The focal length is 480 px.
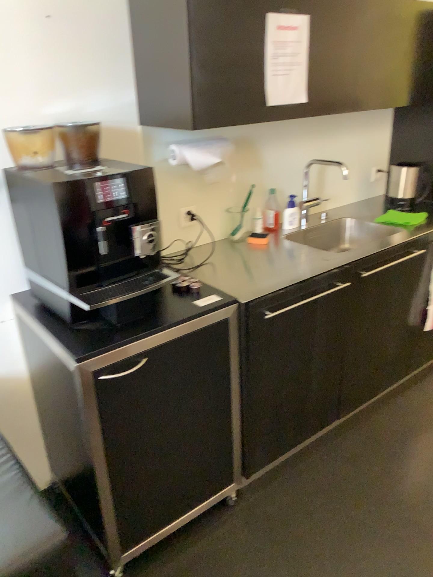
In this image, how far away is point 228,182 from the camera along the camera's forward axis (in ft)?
7.27

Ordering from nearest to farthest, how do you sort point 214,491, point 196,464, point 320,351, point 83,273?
point 83,273 < point 196,464 < point 214,491 < point 320,351

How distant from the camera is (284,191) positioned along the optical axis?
2.46 meters

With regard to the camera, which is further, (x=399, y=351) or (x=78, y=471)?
(x=399, y=351)

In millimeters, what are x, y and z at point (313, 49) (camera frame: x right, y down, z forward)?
(375, -891, 1829)

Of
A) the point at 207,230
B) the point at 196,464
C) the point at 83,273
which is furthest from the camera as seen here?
the point at 207,230

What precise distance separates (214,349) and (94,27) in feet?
3.86

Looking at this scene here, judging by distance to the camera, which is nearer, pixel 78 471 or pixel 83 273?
pixel 83 273

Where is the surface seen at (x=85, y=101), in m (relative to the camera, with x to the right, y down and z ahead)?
(-0.46, -0.64, 1.70)

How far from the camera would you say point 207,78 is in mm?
1578

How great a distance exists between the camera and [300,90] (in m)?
1.85

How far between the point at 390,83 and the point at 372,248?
0.77 m

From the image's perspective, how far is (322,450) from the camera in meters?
2.19

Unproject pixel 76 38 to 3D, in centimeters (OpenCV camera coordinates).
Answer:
(-47, -82, 161)

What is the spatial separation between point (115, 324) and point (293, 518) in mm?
1064

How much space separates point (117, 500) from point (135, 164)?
1187mm

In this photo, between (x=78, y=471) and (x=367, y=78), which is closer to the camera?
(x=78, y=471)

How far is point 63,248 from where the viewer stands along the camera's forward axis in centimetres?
137

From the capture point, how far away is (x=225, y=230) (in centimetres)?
229

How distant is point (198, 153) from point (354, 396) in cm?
137

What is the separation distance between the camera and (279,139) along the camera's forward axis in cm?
235

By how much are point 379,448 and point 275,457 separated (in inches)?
19.6

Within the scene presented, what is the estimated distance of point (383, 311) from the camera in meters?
2.23
